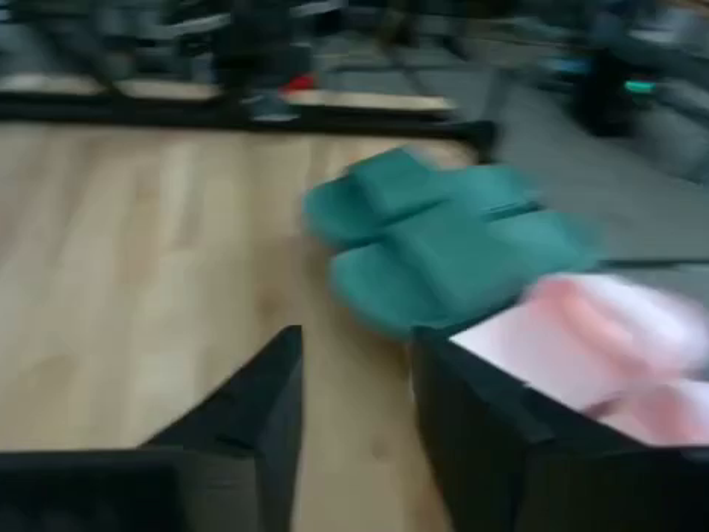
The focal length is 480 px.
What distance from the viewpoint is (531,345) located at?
358mm

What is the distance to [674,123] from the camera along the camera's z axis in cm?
326.3

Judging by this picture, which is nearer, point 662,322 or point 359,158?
point 662,322

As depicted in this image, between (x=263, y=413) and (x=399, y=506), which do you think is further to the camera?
(x=399, y=506)

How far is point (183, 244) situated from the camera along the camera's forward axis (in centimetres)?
48.1

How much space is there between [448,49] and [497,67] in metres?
0.505

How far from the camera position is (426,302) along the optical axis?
1.232ft

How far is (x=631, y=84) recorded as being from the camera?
10.269 ft

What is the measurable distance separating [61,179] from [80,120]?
15.4cm

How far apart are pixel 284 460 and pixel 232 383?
15 mm

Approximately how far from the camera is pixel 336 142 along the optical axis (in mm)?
719

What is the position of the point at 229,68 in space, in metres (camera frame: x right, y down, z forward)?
(-0.175, -0.275, 0.656)

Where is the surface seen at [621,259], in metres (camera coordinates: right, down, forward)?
(1.191, -0.030, 2.227)

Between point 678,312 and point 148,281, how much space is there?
0.438 m

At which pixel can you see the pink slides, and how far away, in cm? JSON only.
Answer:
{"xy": [621, 348], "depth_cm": 35.0}

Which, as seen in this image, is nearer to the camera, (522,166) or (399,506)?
(399,506)

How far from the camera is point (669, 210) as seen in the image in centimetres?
266.4

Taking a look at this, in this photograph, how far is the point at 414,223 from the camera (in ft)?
1.330
